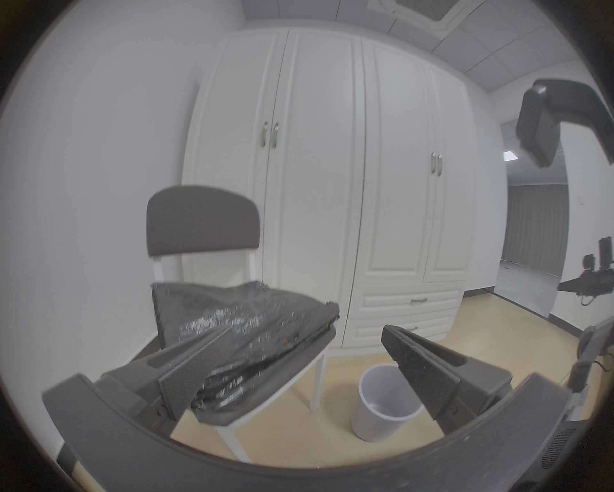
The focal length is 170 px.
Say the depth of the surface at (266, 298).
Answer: 43.9cm.
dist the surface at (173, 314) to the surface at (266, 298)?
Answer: 23.8cm.
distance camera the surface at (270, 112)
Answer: 57.4cm.
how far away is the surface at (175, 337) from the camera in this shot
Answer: 24.4cm.
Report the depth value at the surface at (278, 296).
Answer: 46.0cm.
